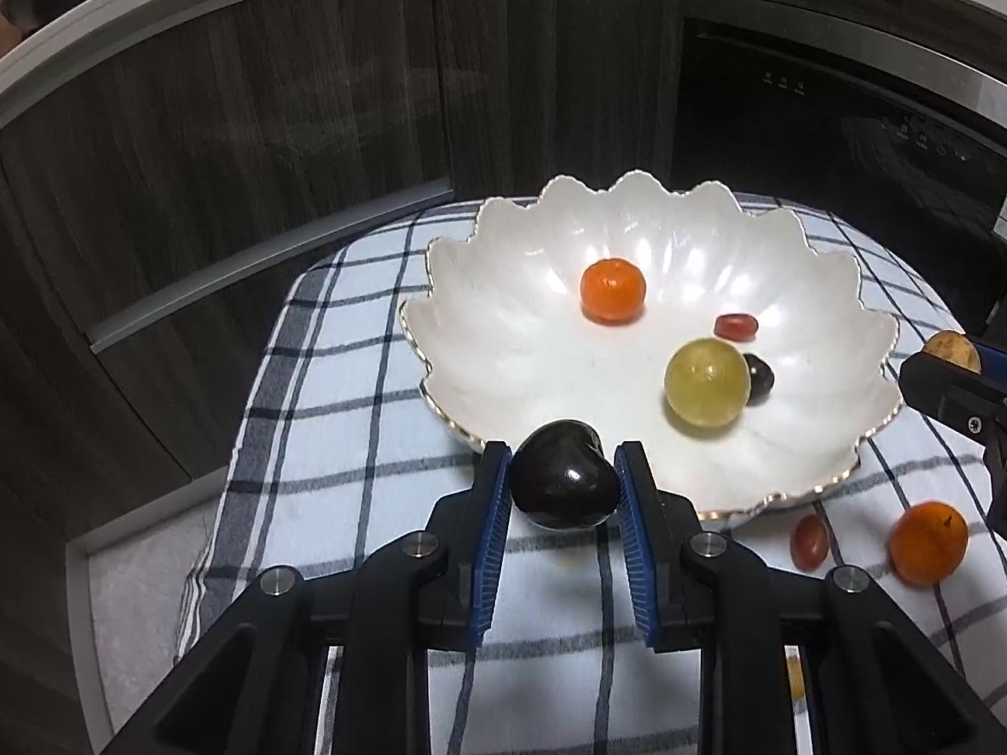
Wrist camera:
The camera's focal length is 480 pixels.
Prompt: Identify whichever of the green grape and the red grape tomato lies farther from the camera.
Response: The red grape tomato.

Prompt: Identify whichever of the built-in appliance and the dark cherry lies farther from the camera.
Response: The built-in appliance.

Prompt: How far is the white scalloped bowl from me, looking through this camera?
Response: 0.288m.

Prompt: Before I do anything, I need to know how wide the green grape is.
Response: 0.046m.

